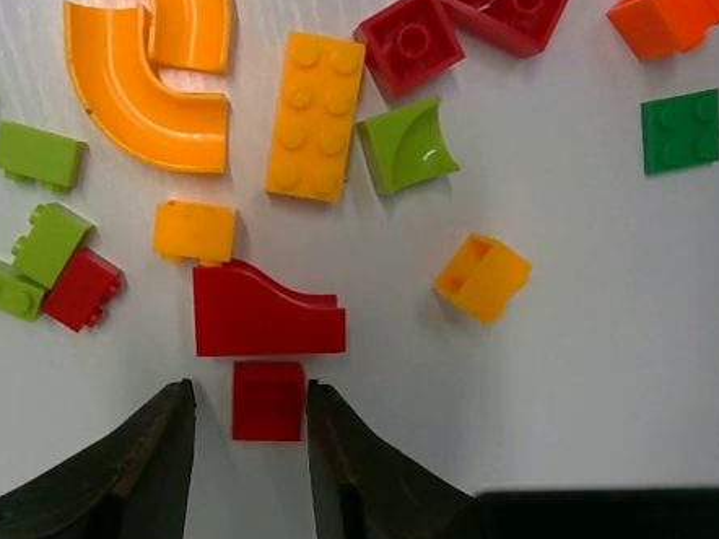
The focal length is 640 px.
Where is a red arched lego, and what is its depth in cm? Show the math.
Pixel: (248, 316)
Edge pixels: (194, 308), (342, 308)
Apparent span = 342 − 194 = 148 px
Actual span ≈ 3.1 cm
Distance from the camera = focal length × actual span / apparent span = 640 × 3.1 / 148 = 13.4 cm
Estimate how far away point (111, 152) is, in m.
0.136
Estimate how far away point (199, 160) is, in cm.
13.3
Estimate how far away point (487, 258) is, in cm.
13.2
